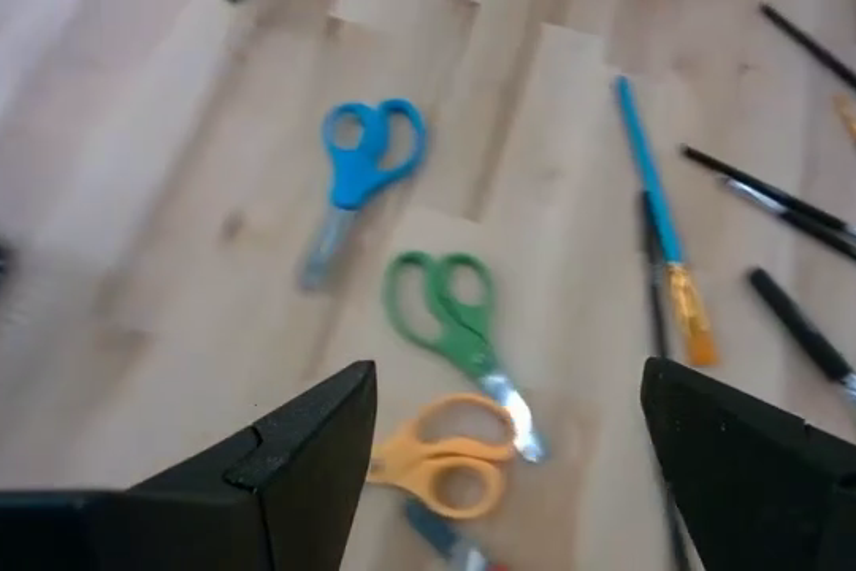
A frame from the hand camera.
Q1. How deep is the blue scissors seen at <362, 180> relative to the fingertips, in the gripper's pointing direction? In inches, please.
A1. Around 7.4 inches to go.

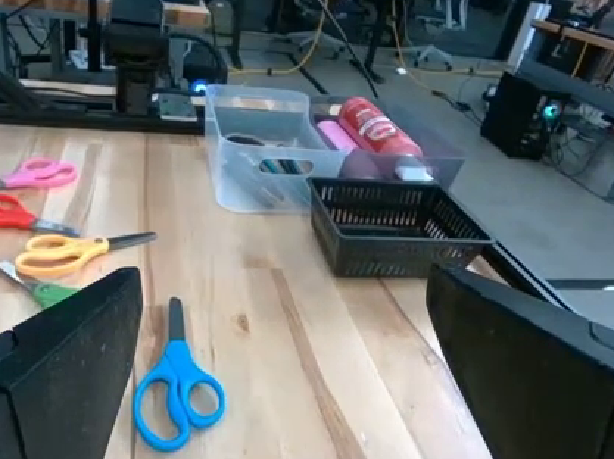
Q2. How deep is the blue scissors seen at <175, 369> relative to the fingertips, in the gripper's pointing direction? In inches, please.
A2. Around 6.4 inches to go.

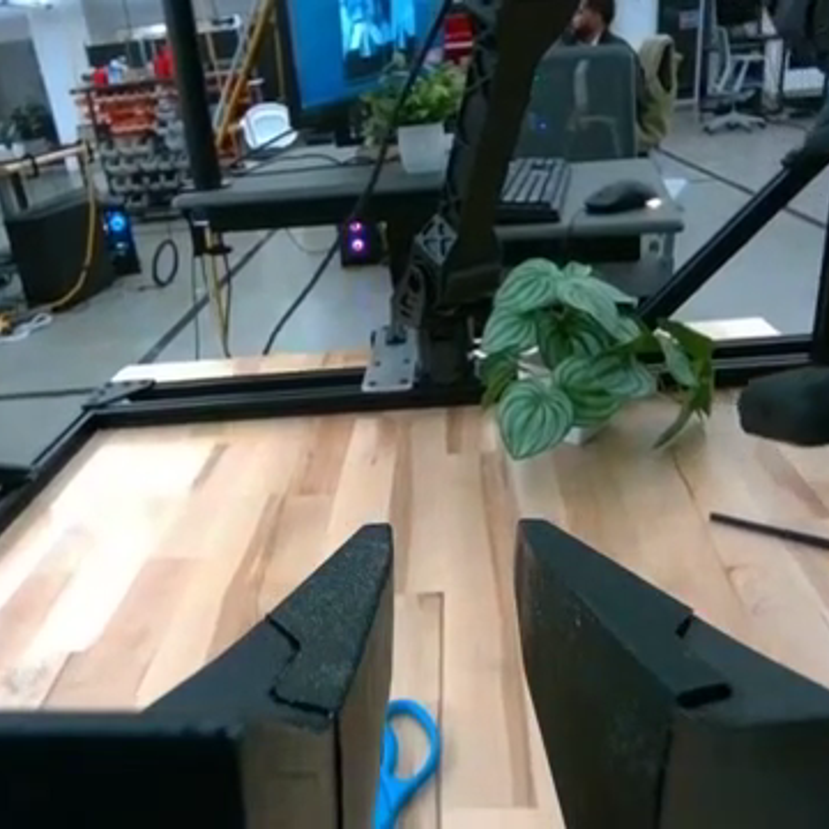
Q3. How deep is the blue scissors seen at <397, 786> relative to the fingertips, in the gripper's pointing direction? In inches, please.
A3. Around 6.7 inches to go.

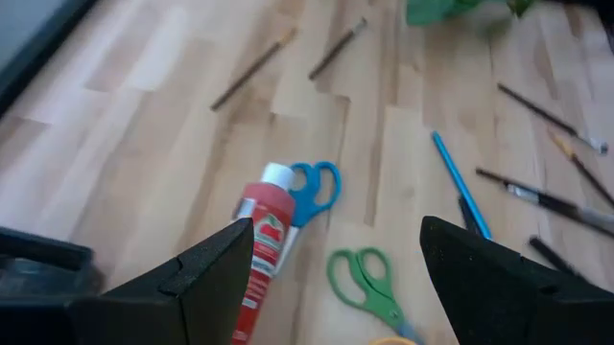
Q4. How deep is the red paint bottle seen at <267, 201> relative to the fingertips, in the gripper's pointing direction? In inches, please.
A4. Around 5.2 inches to go.

